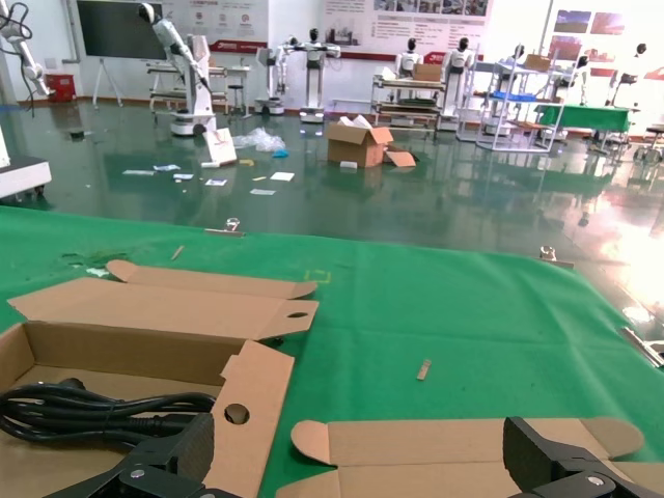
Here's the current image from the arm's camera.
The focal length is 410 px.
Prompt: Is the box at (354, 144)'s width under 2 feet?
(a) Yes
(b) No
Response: a

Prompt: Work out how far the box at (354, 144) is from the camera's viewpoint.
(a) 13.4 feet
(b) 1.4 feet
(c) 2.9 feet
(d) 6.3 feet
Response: a

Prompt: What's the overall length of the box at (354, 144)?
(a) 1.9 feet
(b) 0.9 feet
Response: a

